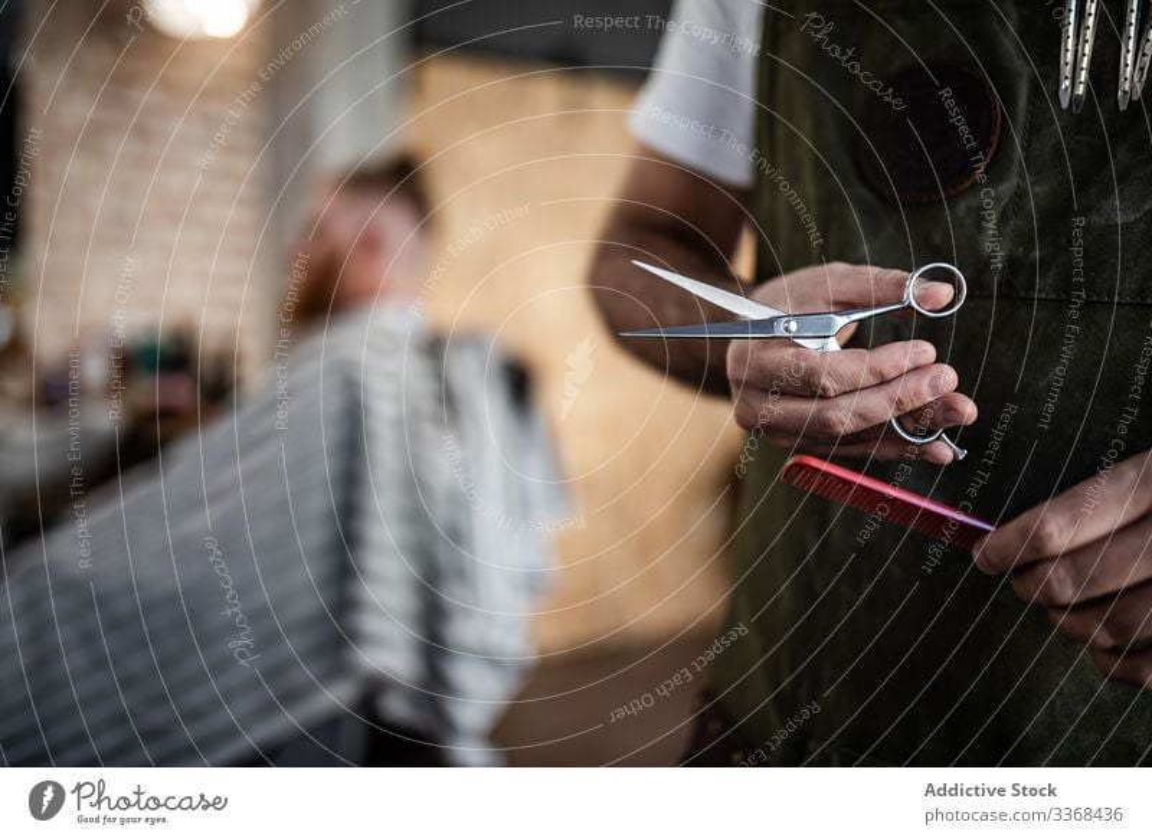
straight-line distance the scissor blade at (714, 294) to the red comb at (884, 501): 132 millimeters.
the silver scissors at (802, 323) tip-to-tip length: 157 millimeters.
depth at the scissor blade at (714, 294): 616 millimeters.
